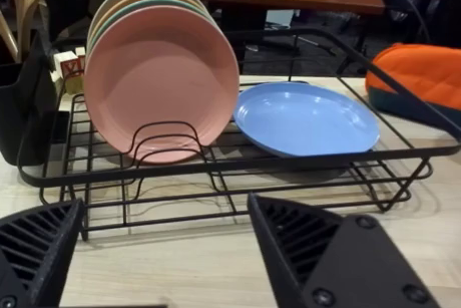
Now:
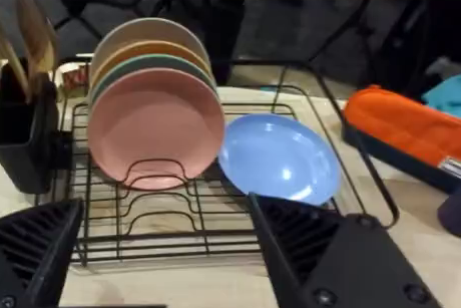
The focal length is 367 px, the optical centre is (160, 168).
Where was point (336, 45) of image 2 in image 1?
hidden
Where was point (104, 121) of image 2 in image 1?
[103, 81]
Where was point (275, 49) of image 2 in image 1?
hidden
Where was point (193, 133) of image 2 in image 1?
[204, 91]
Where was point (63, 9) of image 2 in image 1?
hidden
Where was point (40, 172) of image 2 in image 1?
[31, 131]
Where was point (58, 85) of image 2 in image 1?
[57, 79]
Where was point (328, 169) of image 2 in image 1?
[362, 124]
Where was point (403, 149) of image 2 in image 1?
[444, 104]
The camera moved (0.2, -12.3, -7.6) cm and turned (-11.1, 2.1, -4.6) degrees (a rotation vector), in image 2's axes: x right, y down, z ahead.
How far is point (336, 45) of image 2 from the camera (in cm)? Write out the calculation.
In image 1: hidden, so can't triangulate
Depth by eye ≈ 230.3 cm
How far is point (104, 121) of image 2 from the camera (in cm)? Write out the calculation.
In image 1: (103, 81)
Lens distortion: small
Corrected for the turn = (103, 81) rotated by (11.1, -2.1, 4.6) degrees = (95, -5)
Parallax in y = -5 − 121 = -126 px
Pixels from centre = -5 − 168 = -173 px
Depth = (focal length × move down − pixels from centre × move ahead) ÷ parallax = (367 × (-12.3) − (-173) × (-7.6)) ÷ (-126) = (-4514.1 − 1314.8) ÷ (-126) = -5828.9 ÷ (-126) = 46.3 cm
